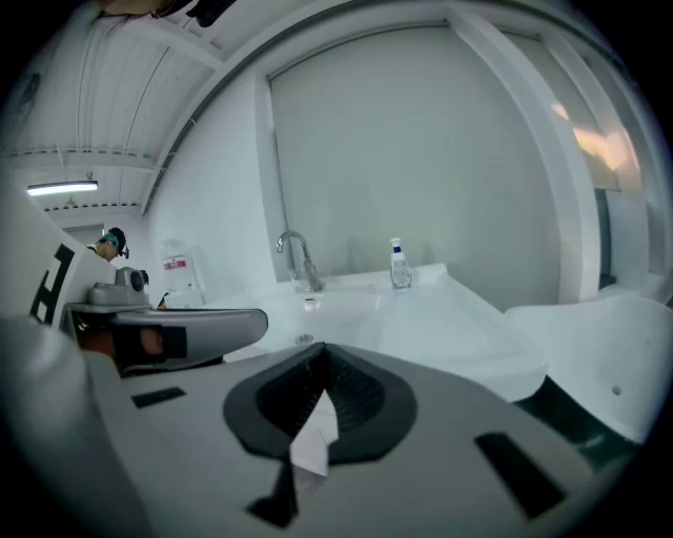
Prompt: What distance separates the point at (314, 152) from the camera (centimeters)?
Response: roughly 74.7 cm

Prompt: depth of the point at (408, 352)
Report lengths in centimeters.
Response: roughly 18.6 cm

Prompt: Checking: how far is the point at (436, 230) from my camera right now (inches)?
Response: roughly 23.9 in

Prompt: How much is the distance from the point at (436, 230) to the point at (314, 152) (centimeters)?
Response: roughly 73.0 cm

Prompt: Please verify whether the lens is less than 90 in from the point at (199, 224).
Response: yes

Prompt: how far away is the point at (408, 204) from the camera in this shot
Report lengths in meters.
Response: roughly 0.633 m

